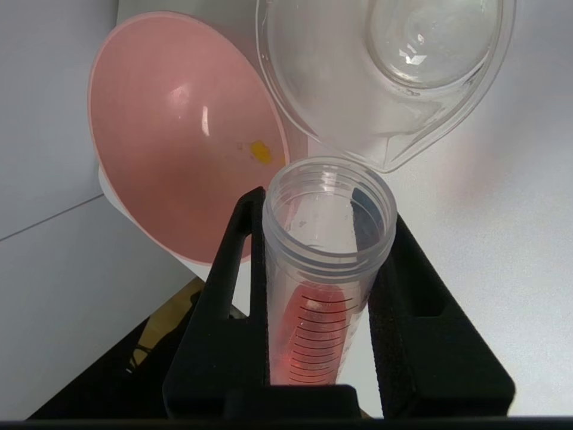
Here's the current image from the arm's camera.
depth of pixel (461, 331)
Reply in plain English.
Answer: The estimated depth of pixel (461, 331) from the camera is 2.9in.
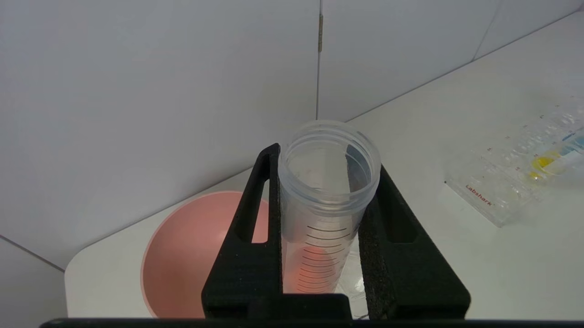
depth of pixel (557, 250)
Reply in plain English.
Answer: The estimated depth of pixel (557, 250) from the camera is 13.8in.
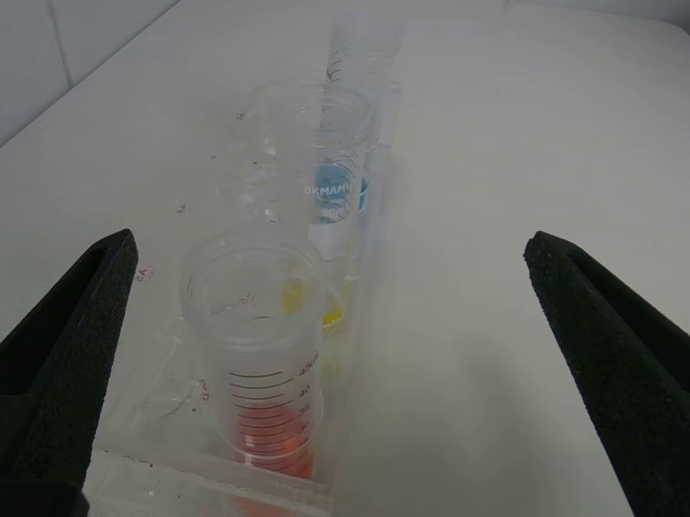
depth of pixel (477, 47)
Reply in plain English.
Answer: The estimated depth of pixel (477, 47) from the camera is 21.5in.
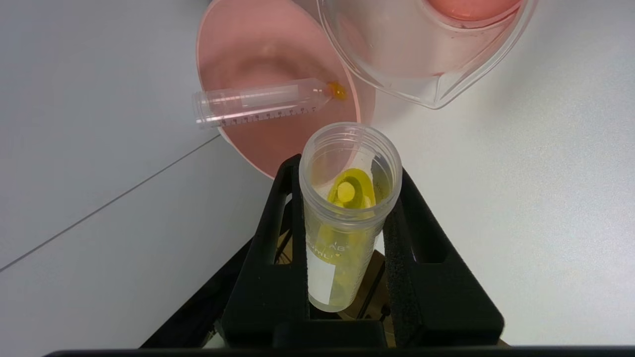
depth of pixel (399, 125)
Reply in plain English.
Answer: The estimated depth of pixel (399, 125) from the camera is 10.9in.
